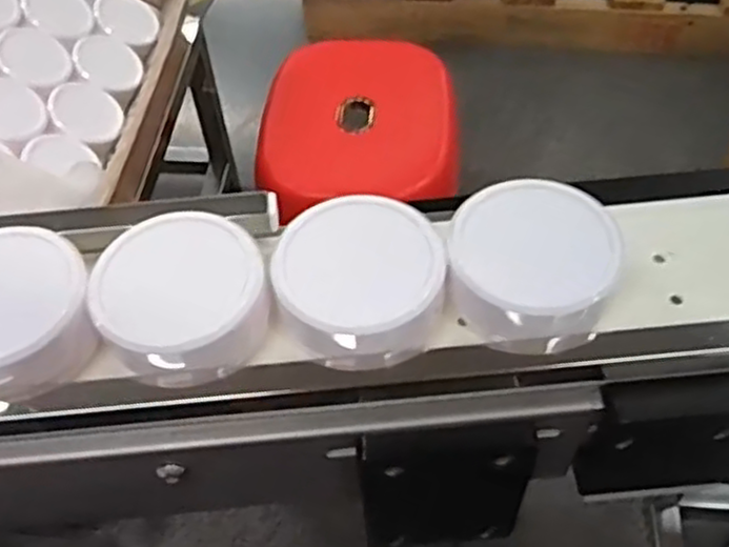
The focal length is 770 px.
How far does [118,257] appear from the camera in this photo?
34.3 cm

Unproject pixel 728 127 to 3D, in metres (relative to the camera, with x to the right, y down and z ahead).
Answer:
(0.499, -0.200, 1.051)

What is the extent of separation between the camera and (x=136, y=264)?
0.342 meters

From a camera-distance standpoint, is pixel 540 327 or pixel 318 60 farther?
pixel 318 60

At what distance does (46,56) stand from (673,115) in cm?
85.4

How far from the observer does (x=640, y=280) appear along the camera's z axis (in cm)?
37.2

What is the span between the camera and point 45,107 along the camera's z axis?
78.3cm

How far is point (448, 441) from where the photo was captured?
1.118ft

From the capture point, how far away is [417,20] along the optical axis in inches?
56.51

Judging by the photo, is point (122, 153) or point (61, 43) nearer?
point (122, 153)

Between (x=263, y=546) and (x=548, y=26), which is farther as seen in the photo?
(x=548, y=26)

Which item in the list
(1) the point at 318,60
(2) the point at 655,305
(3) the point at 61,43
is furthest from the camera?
(1) the point at 318,60

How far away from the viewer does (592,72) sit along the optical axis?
1278 millimetres

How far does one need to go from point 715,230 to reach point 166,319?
26.9 centimetres

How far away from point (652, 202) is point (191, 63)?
2.406ft

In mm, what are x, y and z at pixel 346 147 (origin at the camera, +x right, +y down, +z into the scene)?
(-23, -162, 987)

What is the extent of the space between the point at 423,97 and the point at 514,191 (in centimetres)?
68.8

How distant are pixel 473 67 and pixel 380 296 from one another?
1148mm

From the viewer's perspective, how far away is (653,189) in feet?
1.331

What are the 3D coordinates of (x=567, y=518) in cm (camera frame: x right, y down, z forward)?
(24.1, 29.0, 90.9)

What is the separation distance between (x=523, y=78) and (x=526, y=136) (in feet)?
0.402

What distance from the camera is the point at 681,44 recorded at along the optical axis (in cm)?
138.5

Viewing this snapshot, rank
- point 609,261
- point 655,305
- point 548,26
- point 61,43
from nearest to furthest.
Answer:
point 609,261 → point 655,305 → point 61,43 → point 548,26
